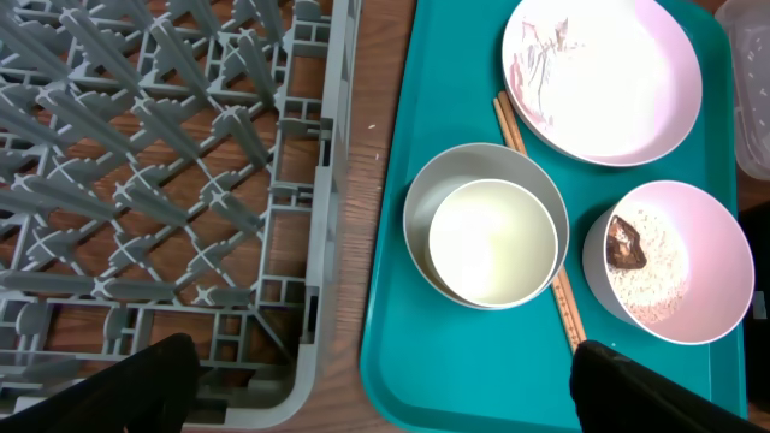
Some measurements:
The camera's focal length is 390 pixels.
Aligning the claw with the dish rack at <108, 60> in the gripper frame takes 187 mm left and 53 mm up.
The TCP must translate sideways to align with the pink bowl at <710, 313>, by 248 mm right.
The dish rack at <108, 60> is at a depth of 261 mm.
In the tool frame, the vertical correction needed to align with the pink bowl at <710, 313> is 123 mm down.
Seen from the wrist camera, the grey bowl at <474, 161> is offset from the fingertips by 66 mm right.
